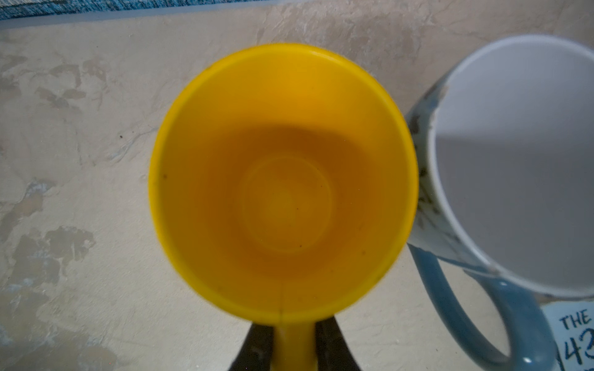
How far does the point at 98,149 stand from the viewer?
0.569 ft

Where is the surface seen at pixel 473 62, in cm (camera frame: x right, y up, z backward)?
(6.3, 3.9, -7.3)

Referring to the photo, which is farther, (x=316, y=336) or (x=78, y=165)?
(x=78, y=165)

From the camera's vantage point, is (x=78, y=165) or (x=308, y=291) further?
(x=78, y=165)

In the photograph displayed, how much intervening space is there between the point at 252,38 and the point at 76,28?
0.161 metres

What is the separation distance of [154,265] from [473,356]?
200mm

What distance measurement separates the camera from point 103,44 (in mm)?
188

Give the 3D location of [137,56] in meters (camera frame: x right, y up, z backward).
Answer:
(-0.139, 0.106, -0.186)

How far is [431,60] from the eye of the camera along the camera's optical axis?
188mm

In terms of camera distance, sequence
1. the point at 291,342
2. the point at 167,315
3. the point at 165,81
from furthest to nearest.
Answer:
the point at 165,81, the point at 167,315, the point at 291,342

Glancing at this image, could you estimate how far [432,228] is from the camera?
74 mm

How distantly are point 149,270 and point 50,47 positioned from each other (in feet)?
0.682

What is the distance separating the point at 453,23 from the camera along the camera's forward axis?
19.4cm

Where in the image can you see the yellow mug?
[282, 192]

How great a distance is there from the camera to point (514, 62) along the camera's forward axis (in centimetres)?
7.9

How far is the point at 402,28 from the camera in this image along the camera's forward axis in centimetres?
19.3

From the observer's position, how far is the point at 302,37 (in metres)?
0.190

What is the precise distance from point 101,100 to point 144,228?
112 mm
